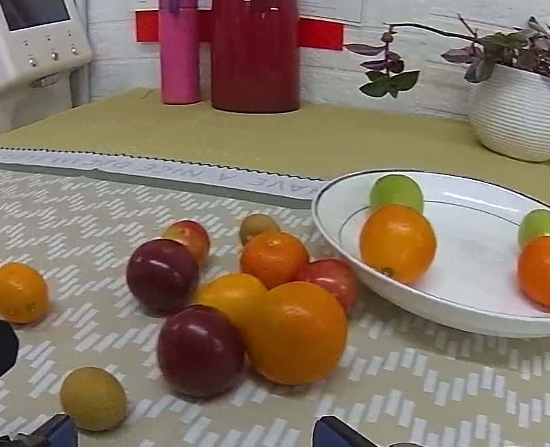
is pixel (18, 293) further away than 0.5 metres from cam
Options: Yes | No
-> No
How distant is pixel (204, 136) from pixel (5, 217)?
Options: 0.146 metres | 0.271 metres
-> 0.271 metres
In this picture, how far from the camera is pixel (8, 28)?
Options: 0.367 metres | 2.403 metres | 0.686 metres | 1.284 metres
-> 0.686 metres
